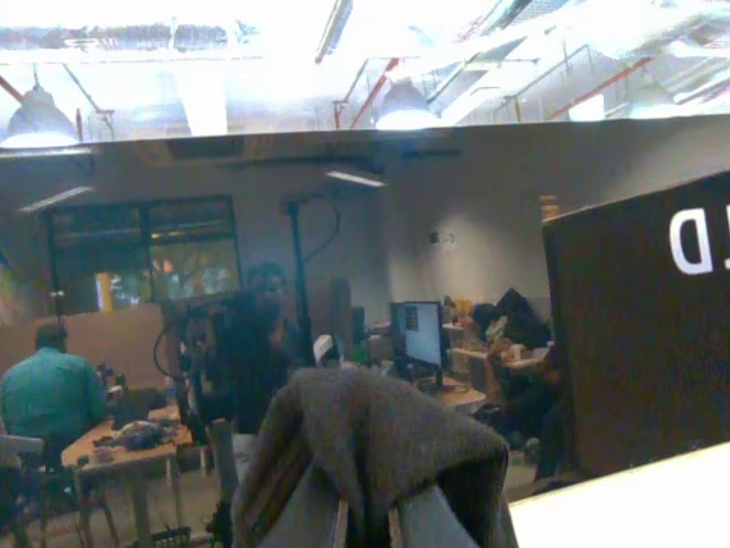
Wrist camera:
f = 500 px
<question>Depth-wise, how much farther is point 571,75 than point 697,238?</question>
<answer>by 104.4 cm</answer>
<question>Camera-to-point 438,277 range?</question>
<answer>Depth: 56.8 cm.</answer>
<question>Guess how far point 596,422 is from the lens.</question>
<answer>57.7 cm from the camera.</answer>
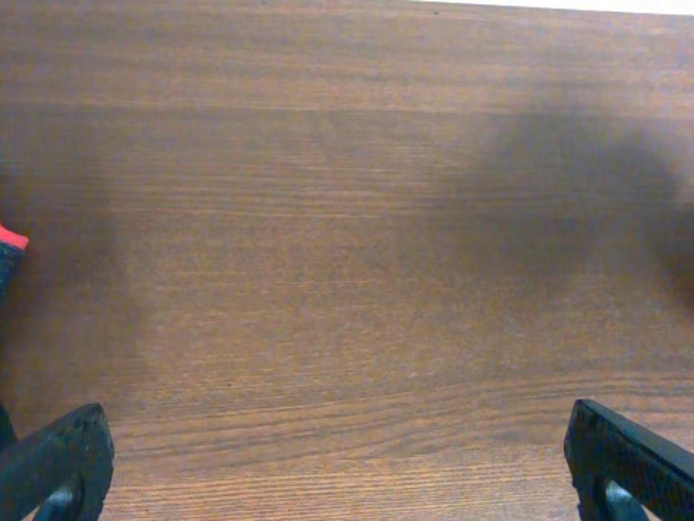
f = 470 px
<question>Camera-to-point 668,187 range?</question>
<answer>Depth: 40.6 cm.</answer>
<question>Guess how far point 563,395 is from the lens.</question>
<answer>31.7 cm from the camera.</answer>
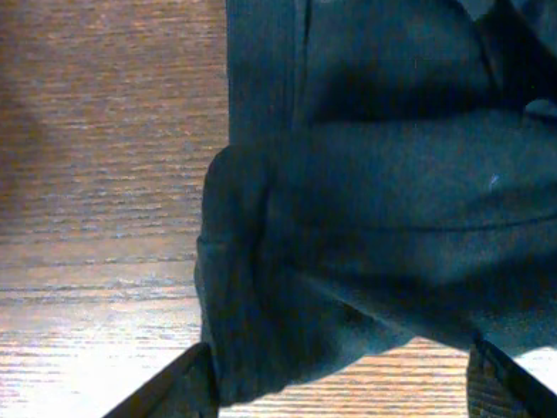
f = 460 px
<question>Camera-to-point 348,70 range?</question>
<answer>Depth: 12.4 cm.</answer>
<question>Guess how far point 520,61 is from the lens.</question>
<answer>11.4 cm from the camera.</answer>
